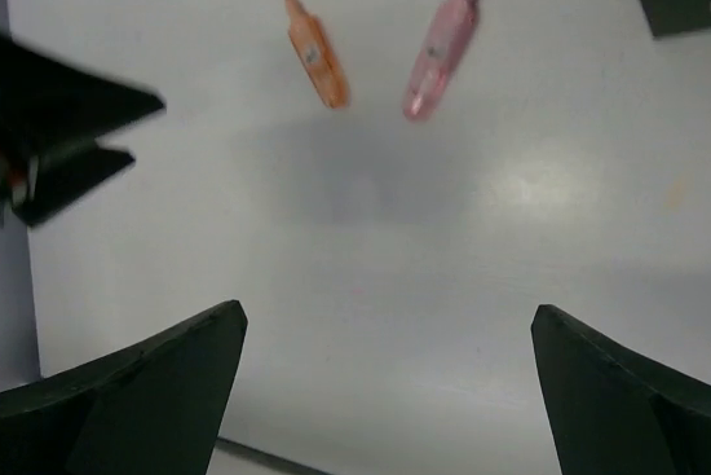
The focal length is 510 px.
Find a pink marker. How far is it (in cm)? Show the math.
Position in the image: (455, 17)
Opposite edges: (430, 29), (466, 46)
Span in the image = sqrt((466 - 430)^2 + (46 - 29)^2) = 40 px
Real span: about 2.8 cm
Depth = focal length * real span / span in the image = 510 * 2.8 / 40 = 35.7 cm
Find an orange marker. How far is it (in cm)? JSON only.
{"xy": [307, 33], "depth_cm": 41.4}
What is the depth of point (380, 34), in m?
0.391
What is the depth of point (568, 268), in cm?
33.4
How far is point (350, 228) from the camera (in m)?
0.423
